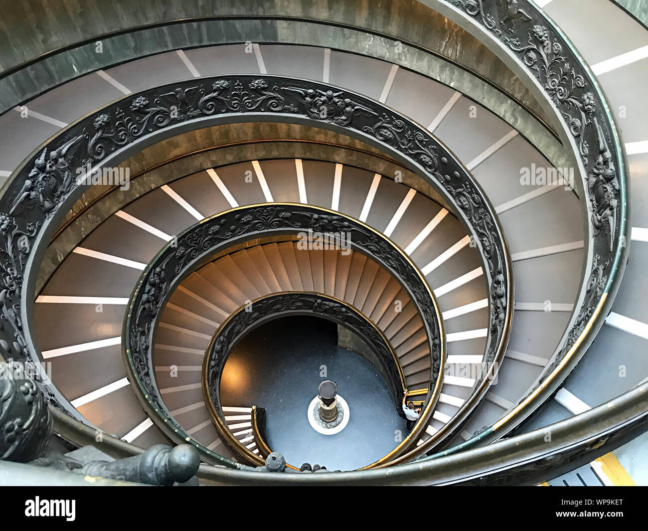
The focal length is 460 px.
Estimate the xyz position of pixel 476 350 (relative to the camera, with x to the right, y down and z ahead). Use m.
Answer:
(2.91, 1.62, 8.72)

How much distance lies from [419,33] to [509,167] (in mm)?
3307

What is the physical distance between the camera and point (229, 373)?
45.3ft

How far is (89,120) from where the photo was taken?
7.57 m

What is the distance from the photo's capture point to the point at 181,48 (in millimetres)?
9461

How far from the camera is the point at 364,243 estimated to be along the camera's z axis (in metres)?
11.3

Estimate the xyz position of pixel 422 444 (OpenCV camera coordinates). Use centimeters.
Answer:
(135, 245, 625)

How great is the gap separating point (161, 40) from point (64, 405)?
7.23m

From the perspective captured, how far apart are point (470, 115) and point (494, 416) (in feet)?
19.2

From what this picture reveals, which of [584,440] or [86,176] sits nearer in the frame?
[584,440]

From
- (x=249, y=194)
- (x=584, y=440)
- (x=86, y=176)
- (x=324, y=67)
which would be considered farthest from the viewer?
(x=249, y=194)

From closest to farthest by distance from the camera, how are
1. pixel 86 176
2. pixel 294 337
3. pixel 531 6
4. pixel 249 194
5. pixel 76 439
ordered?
pixel 76 439 < pixel 531 6 < pixel 86 176 < pixel 249 194 < pixel 294 337

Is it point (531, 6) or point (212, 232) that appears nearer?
point (531, 6)

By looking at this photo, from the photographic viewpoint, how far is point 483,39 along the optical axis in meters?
7.08

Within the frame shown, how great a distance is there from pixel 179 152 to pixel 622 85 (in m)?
8.88

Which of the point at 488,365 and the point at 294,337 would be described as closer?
the point at 488,365

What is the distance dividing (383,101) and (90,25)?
5.71 metres

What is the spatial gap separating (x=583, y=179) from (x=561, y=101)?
1.18 meters

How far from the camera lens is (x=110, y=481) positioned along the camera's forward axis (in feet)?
5.35

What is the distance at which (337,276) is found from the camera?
12.8 meters

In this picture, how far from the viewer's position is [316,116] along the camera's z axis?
9383 millimetres

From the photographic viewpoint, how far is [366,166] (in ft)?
39.1

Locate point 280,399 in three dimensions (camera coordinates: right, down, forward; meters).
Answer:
(-1.27, 3.91, 13.34)
